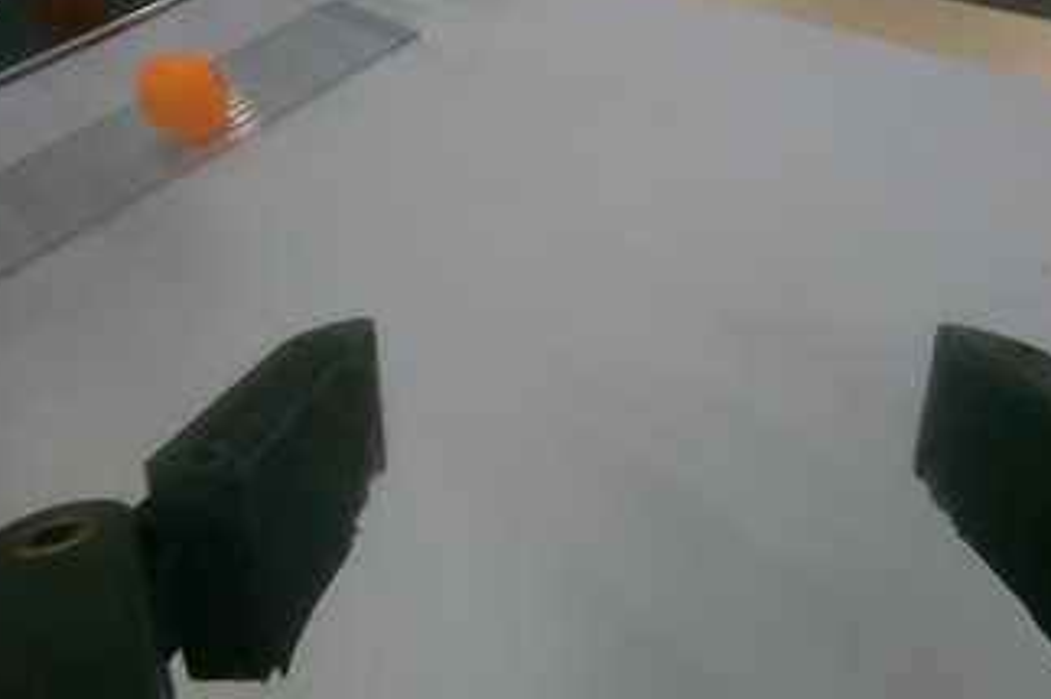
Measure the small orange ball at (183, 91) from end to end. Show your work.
Physical size: about 4.0 cm
Edge pixels: (183, 53), (183, 138)
Size in pixels = 138 - 53 = 85 px
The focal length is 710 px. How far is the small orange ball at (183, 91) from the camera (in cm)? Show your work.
Distance from the camera = focal length * physical size / size in pixels = 710 * 4.0 / 85 = 33.4 cm
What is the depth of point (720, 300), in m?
0.255
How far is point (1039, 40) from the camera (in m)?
0.374
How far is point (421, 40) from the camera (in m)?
0.407
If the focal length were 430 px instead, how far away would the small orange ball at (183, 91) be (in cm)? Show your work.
Distance from the camera = focal length * physical size / size in pixels = 430 * 4.0 / 85 = 20.2 cm
